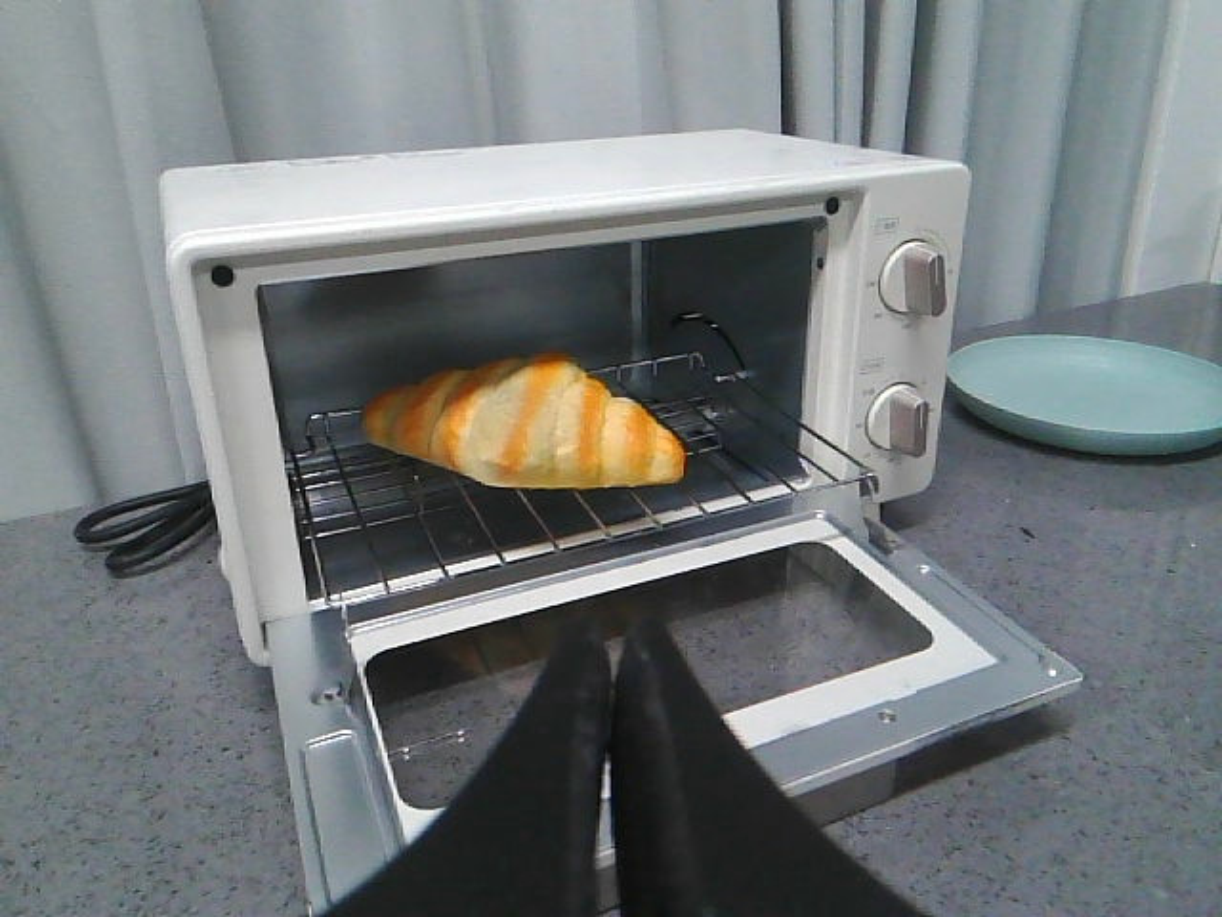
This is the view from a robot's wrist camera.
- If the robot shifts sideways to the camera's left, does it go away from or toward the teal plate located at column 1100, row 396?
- Away from
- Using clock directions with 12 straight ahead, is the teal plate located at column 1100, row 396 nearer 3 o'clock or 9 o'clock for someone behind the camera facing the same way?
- 3 o'clock
